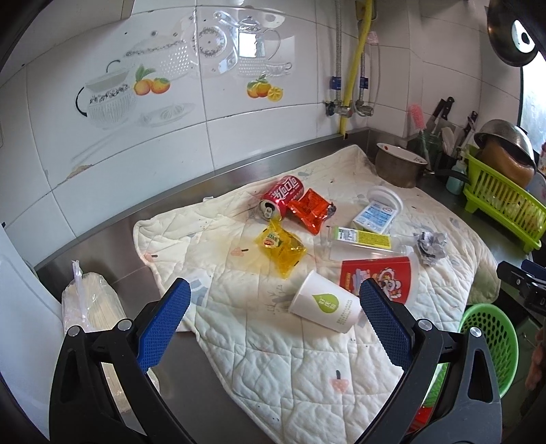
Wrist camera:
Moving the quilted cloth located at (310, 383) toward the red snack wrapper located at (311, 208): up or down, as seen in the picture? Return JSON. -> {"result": "up"}
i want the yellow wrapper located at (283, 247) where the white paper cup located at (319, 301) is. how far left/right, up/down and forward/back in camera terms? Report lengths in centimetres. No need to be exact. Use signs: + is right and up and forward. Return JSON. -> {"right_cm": 4, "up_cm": -6, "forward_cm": -9}
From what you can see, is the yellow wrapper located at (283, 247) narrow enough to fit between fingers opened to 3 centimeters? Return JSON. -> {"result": false}
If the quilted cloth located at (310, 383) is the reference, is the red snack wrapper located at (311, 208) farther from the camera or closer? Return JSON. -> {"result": "farther"}
